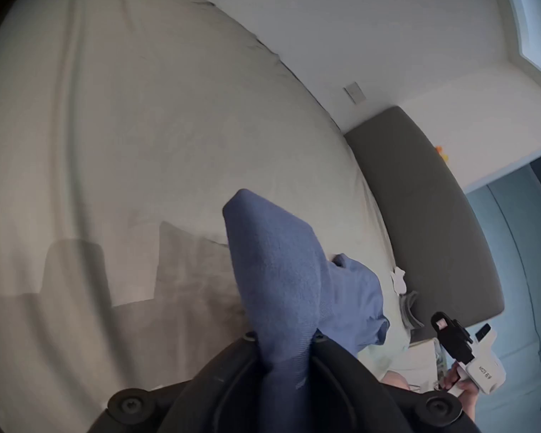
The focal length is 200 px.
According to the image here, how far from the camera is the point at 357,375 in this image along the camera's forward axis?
0.173ft

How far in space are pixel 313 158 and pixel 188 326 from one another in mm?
466

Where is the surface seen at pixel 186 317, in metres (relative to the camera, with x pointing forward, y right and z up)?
(0.122, -0.060, -0.069)

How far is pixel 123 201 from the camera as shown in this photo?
0.122 m

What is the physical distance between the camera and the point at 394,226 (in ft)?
3.131

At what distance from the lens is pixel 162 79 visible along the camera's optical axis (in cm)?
20.2

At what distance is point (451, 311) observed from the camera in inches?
23.28

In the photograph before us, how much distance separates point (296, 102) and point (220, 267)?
0.715 metres

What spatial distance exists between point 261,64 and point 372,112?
1.095 m

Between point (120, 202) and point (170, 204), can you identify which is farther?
point (170, 204)

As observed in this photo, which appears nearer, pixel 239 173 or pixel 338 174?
pixel 239 173

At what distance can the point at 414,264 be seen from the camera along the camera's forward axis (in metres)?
0.806

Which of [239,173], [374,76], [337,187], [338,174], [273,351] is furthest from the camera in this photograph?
[374,76]

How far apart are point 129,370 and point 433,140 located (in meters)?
1.557

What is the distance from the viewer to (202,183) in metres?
0.188

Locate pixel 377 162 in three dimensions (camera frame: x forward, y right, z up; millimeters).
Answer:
(1157, 679, 363)

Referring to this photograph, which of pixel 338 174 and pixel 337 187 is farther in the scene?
pixel 338 174

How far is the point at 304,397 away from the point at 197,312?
3.73 inches

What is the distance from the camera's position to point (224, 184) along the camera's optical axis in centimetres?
21.1

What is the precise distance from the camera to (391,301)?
0.553m

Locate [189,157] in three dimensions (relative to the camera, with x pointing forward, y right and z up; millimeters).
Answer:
(188, -81, 59)

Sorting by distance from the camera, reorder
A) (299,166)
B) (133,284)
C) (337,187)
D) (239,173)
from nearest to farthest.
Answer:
(133,284) → (239,173) → (299,166) → (337,187)

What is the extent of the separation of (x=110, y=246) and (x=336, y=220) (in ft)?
1.328
